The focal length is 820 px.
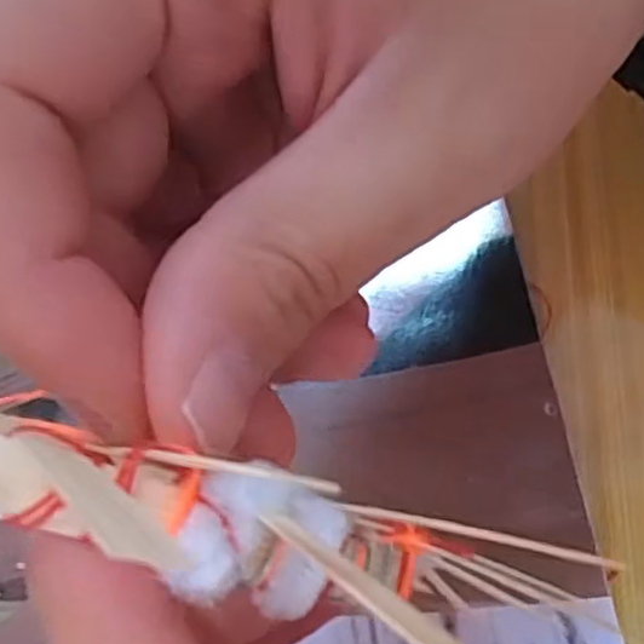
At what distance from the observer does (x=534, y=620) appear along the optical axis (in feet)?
0.708

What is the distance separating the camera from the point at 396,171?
108mm

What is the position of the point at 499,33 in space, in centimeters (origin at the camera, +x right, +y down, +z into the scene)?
(2.4, -3.9, 10.9)

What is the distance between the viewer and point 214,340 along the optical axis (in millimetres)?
97

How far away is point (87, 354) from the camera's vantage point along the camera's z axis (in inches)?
3.60

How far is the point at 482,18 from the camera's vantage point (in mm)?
107

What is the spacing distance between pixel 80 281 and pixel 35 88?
21mm

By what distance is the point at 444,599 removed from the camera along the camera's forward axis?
22.0 centimetres

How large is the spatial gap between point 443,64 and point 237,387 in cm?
5.0

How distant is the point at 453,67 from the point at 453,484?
0.150 meters

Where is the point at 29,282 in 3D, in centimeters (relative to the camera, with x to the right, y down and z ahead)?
(-3.0, -0.4, 8.8)

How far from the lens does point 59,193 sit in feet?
0.299

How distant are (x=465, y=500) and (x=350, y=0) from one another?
163 mm

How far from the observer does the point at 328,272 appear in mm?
106

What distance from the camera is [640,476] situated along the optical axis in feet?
0.748

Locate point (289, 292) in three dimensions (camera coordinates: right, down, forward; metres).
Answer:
(-0.004, -0.004, 0.103)
